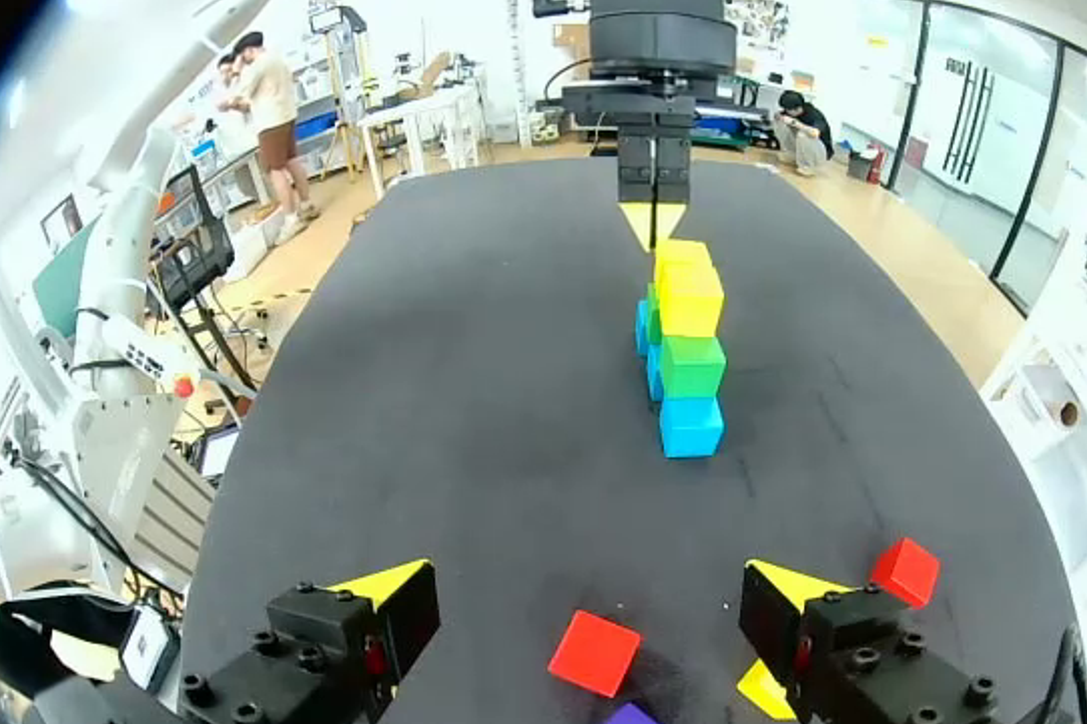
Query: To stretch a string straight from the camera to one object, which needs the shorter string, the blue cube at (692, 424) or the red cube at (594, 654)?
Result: the red cube
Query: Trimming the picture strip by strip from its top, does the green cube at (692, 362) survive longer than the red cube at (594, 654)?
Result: no
